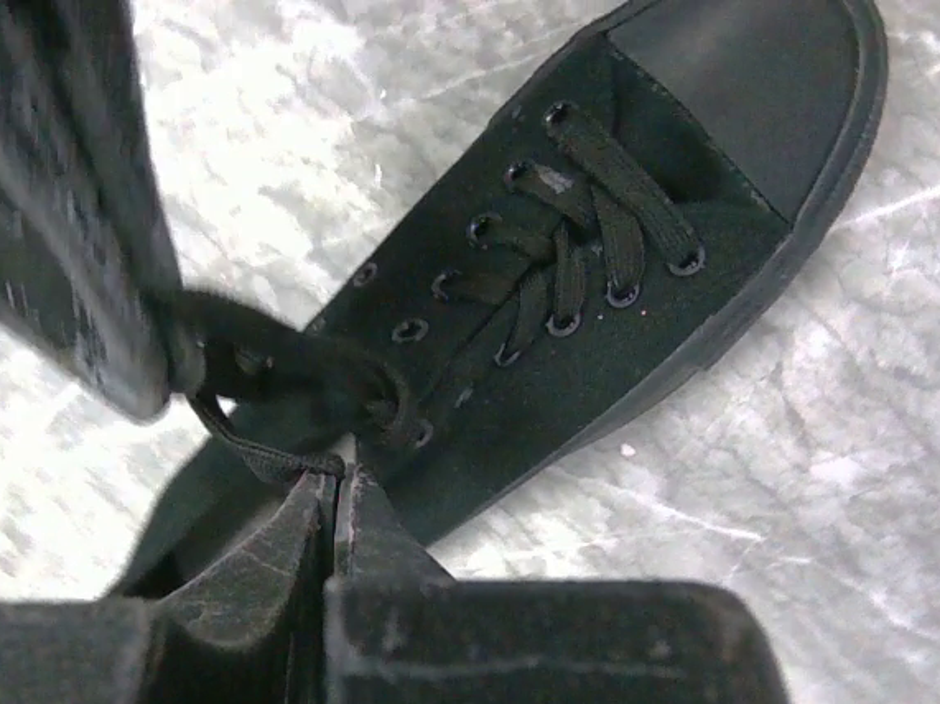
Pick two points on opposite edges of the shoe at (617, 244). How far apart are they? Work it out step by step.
True size ~ 8.5 cm
Endpoints: (490, 122), (727, 349)
Apparent size = sqrt((727 - 490)**2 + (349 - 122)**2) = 328 px
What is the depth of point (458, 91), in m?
0.221
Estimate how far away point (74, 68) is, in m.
0.093
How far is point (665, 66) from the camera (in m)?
0.166
